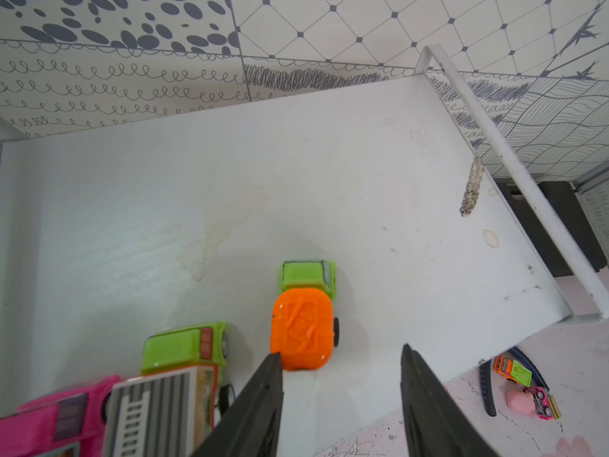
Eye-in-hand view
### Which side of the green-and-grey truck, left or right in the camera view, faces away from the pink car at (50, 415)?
right

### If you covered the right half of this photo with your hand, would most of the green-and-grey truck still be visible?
yes

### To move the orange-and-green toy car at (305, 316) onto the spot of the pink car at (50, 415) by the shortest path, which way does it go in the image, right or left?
left

